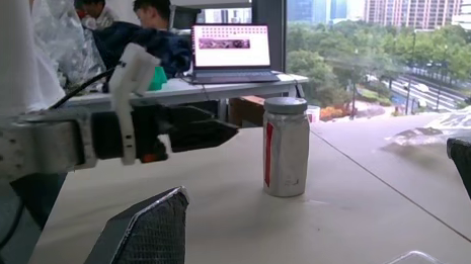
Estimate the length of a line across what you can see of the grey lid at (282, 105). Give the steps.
Physical span ≈ 4.7 cm
Endpoints: (264, 105), (307, 105)
Apparent span = 307 − 264 = 43 px
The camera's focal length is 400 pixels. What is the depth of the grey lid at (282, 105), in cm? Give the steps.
Depth = focal length × physical span / apparent span = 400 × 4.7 / 43 = 43.7 cm
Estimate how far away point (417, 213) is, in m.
0.447
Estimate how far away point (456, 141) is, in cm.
10.3
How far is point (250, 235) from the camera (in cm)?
37.9
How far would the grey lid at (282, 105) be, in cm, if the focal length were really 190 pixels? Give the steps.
Depth = focal length × physical span / apparent span = 190 × 4.7 / 43 = 20.8 cm
